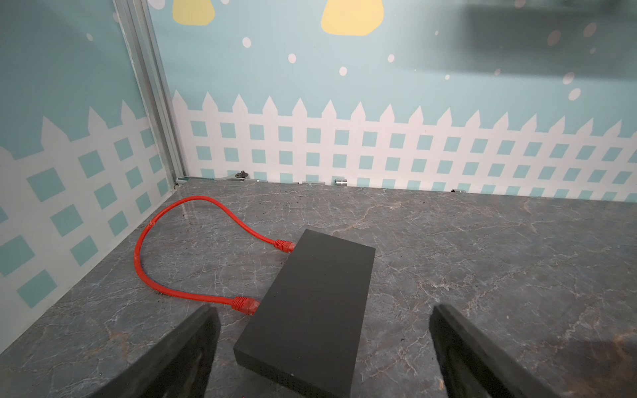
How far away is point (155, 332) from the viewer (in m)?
0.21

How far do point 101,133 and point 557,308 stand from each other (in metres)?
0.64

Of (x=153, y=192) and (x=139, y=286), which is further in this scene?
(x=153, y=192)

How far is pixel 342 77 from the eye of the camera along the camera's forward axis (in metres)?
0.42

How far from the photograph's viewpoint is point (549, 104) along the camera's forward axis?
44.9 centimetres

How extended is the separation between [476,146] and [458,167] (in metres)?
0.05

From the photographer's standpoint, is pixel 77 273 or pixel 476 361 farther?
pixel 77 273

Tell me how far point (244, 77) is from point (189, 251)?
304 millimetres

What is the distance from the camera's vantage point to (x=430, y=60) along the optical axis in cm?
41.3

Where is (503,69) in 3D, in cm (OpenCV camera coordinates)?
(34.7, -22.0, 42.1)

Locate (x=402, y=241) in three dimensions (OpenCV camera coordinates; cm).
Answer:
(12.7, 7.0, 34.4)

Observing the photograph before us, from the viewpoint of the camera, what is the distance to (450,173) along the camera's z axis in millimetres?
514

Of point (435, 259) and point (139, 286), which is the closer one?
point (139, 286)

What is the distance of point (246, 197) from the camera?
16.58 inches

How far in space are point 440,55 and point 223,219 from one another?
472 mm

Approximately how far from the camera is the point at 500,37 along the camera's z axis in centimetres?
39.9

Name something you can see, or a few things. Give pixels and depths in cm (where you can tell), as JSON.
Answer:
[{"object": "flat black box", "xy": [310, 309], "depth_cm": 21.5}, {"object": "looped red cable", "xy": [137, 261]}]

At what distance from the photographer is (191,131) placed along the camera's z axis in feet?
1.52
